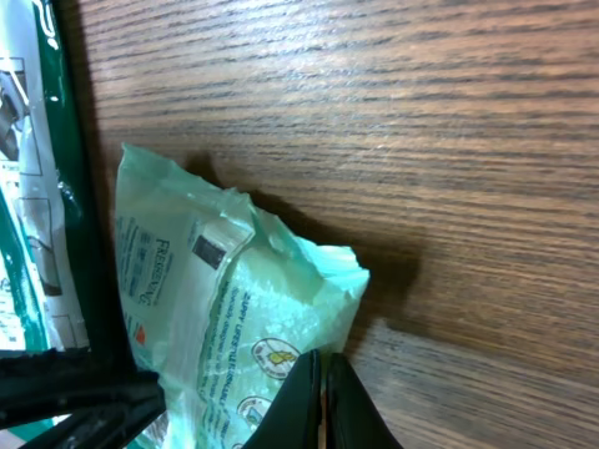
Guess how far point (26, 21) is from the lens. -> 5.2 inches
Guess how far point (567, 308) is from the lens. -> 3.1 inches
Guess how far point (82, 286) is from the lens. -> 6.3 inches
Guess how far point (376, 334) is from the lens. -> 4.2 inches
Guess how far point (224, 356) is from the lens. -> 4.3 inches
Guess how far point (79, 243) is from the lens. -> 6.2 inches
